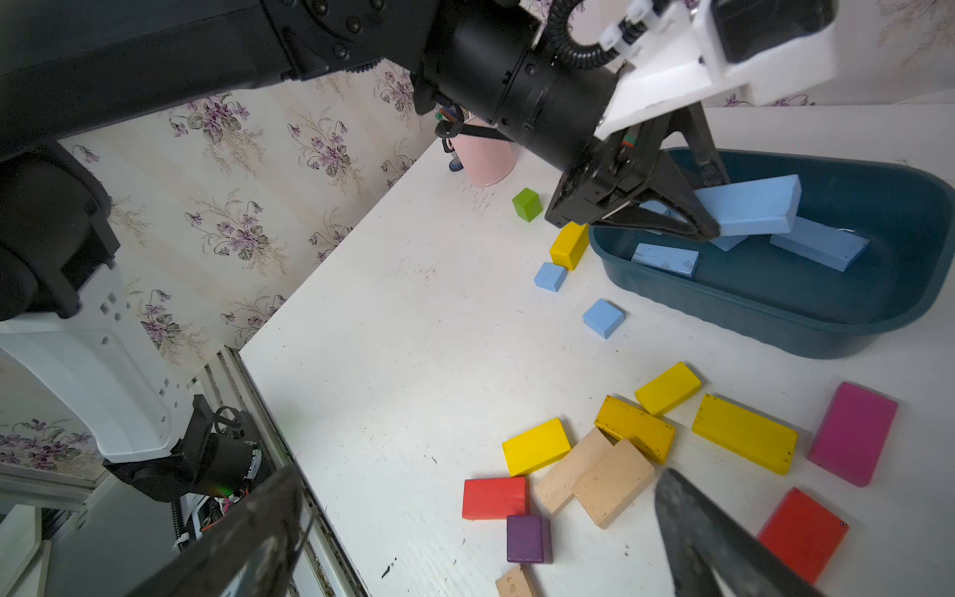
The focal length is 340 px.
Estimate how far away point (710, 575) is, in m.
0.072
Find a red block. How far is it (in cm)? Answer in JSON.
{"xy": [804, 531], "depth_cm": 21.7}
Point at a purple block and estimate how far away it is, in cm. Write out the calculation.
Position in the image: (528, 529)
Endpoints: (507, 539), (550, 539)
Apparent size = 550 − 507 = 43 px
Real size ≈ 3.4 cm
Distance from the camera = focal length × real size ÷ apparent size = 340 × 3.4 ÷ 43 = 26.9 cm
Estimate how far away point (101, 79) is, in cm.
15.9
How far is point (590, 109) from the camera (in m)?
0.194
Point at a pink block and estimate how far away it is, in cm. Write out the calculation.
Position in the image: (853, 432)
Endpoints: (836, 474), (870, 392)
Apparent size = √((870 − 836)² + (474 − 392)²) = 89 px
Real size ≈ 6.2 cm
Distance from the camera = focal length × real size ÷ apparent size = 340 × 6.2 ÷ 89 = 23.7 cm
